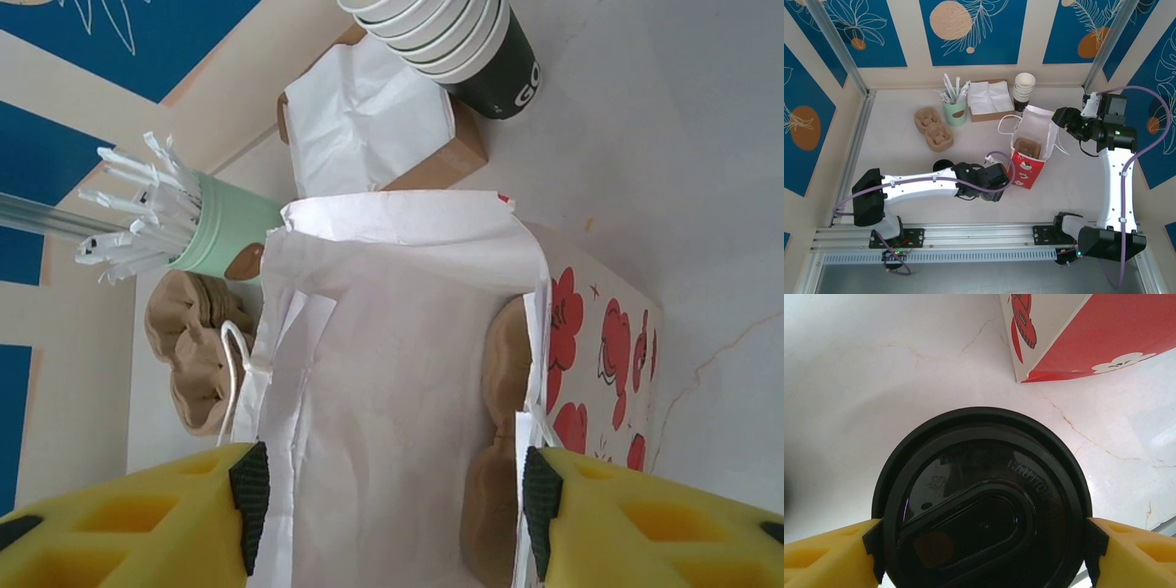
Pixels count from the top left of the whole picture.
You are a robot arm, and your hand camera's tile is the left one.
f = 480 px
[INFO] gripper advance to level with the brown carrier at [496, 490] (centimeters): 17.8
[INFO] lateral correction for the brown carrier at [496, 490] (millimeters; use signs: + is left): -74
